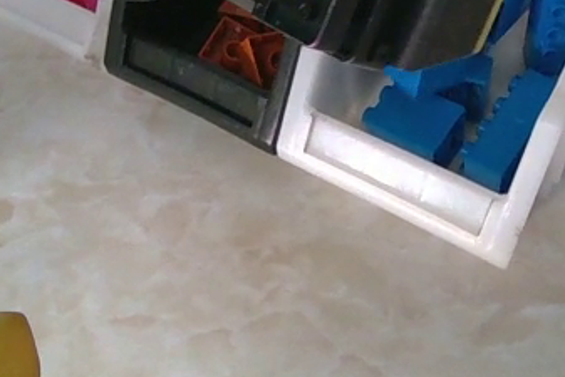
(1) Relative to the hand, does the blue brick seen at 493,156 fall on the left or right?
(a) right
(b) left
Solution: (a)
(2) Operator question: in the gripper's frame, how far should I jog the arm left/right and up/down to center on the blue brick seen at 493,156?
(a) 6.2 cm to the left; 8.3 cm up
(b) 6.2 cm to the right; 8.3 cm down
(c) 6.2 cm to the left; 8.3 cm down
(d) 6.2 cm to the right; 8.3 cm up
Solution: (b)
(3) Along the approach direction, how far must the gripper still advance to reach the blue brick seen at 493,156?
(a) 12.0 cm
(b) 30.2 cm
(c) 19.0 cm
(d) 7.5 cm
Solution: (c)
